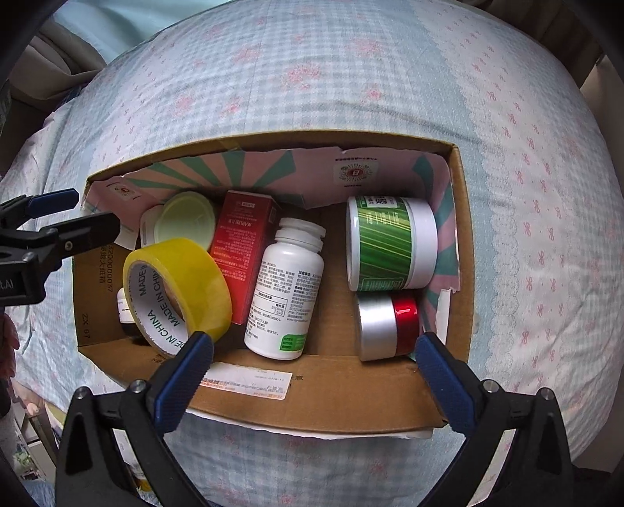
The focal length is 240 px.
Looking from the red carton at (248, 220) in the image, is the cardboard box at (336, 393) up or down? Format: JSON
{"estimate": "down"}
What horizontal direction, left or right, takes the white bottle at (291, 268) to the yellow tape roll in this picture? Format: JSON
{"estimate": "left"}
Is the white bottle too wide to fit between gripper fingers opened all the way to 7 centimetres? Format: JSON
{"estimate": false}
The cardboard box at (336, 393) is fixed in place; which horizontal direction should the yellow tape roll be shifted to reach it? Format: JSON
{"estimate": "right"}
